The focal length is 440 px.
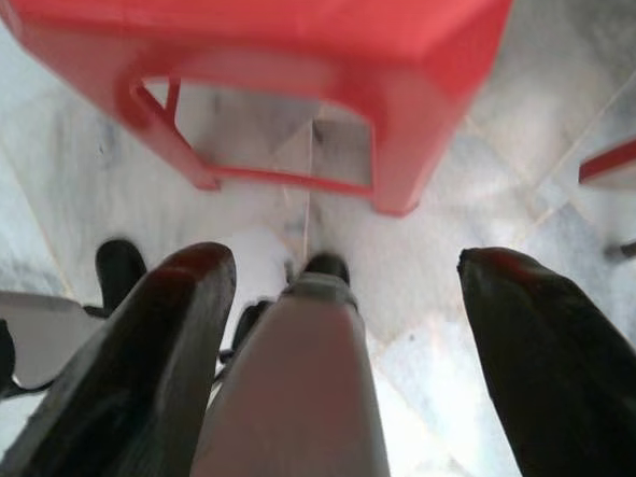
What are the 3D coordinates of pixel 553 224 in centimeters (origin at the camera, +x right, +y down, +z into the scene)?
(32.8, -1.9, 60.0)

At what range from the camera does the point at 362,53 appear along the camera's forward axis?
0.184 metres

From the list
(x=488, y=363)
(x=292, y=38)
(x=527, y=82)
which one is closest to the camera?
(x=488, y=363)

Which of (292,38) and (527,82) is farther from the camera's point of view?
(527,82)

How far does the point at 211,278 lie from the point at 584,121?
65.8cm

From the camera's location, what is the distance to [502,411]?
0.274 feet

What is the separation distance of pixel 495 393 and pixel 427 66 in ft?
0.482

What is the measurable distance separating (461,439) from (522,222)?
32.0 centimetres

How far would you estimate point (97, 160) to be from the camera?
2.106 feet

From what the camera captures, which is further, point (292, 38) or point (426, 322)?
point (426, 322)

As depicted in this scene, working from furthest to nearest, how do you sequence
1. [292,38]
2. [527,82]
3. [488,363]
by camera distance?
[527,82], [292,38], [488,363]

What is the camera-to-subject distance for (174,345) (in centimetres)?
6.3

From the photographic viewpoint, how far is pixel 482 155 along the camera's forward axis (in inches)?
23.67

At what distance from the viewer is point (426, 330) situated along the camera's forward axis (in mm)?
616

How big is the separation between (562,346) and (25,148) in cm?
77.3

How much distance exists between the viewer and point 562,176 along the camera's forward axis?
59.6 centimetres

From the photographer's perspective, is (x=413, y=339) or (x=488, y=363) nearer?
(x=488, y=363)

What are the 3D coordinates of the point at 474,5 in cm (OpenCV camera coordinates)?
(6.5, -9.7, 17.7)

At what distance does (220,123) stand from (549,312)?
0.609 m

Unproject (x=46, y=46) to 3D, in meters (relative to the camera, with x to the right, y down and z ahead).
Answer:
(-0.141, -0.099, 0.222)

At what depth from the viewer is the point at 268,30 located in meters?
0.185

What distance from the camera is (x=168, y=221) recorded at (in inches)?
25.07

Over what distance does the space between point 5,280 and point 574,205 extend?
0.844 metres
